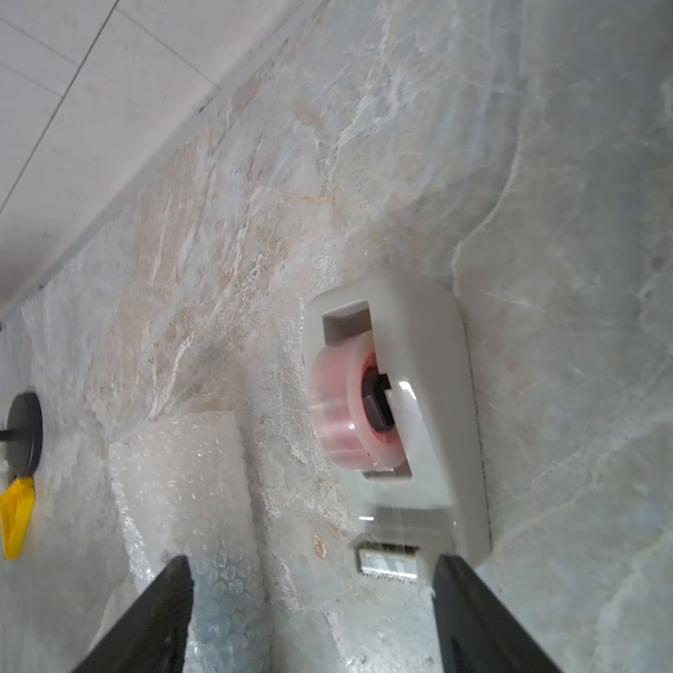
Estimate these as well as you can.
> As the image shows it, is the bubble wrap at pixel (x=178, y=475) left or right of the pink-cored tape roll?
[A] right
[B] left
B
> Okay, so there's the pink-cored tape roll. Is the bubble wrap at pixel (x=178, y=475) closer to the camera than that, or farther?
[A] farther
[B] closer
A
